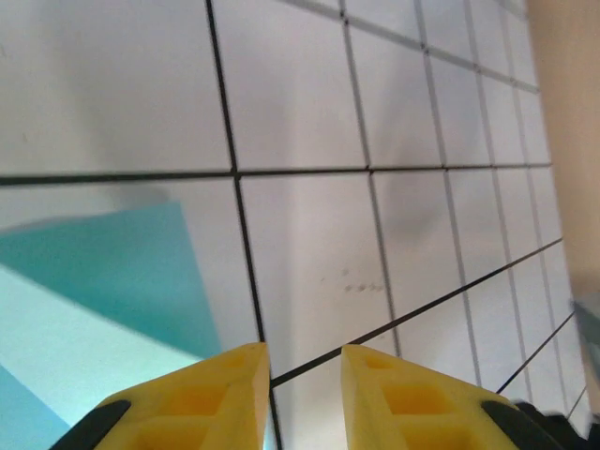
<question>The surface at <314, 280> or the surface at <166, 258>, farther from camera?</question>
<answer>The surface at <314, 280></answer>
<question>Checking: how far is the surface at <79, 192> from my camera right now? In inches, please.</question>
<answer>5.1 inches</answer>
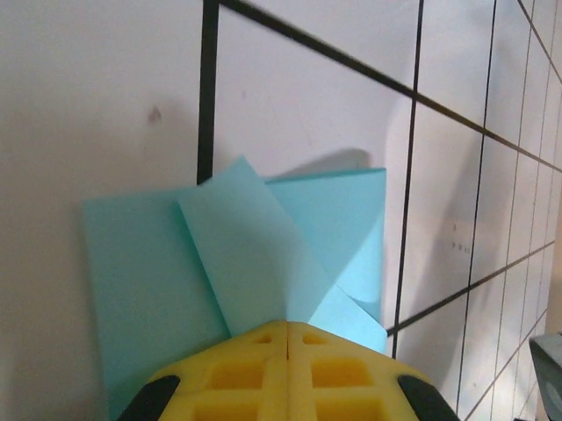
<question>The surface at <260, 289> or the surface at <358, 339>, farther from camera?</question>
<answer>The surface at <358, 339></answer>
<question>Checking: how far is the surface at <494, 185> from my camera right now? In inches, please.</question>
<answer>9.6 inches</answer>
